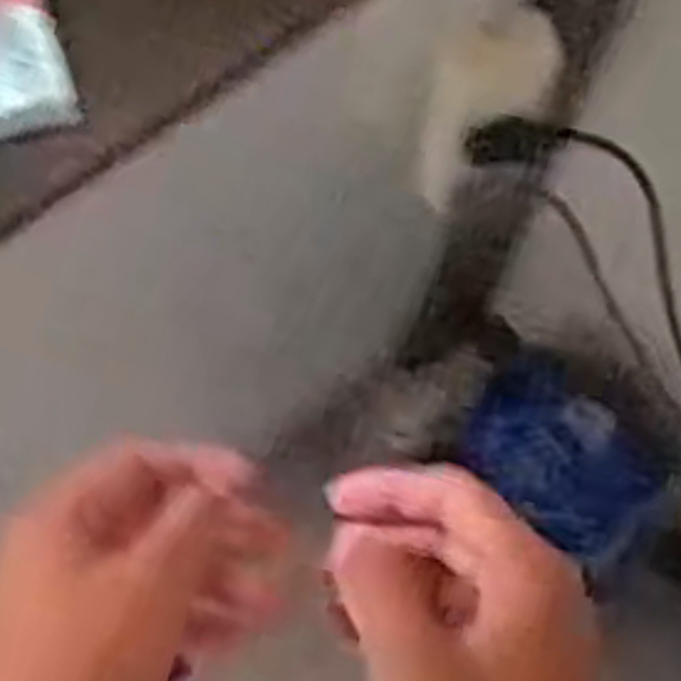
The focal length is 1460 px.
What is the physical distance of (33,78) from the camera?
603 mm

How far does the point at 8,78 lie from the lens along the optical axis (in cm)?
60.2

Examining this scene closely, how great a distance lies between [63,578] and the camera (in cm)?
41.1

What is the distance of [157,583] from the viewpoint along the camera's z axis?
417 mm

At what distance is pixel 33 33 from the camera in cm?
60.9

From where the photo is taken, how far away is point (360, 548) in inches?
17.68

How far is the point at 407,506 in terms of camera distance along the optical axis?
45.1 centimetres

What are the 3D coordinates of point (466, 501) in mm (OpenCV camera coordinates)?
(38, 48, 442)

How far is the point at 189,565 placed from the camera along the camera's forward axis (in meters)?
0.428

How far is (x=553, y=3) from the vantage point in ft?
2.442
